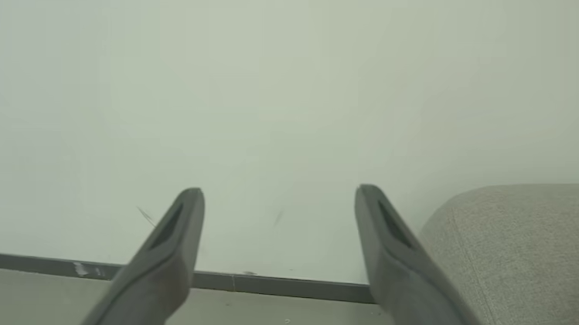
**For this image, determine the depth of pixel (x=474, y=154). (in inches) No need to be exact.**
21 inches.

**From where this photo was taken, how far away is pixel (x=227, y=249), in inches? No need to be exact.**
28 inches.

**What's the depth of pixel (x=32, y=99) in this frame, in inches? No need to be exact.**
24 inches.

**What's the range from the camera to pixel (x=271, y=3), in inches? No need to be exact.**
19 inches.

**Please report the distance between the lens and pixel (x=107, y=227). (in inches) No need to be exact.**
29 inches.

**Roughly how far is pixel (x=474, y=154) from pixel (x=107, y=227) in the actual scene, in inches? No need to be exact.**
26 inches.

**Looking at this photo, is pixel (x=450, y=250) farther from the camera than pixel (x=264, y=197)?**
No.

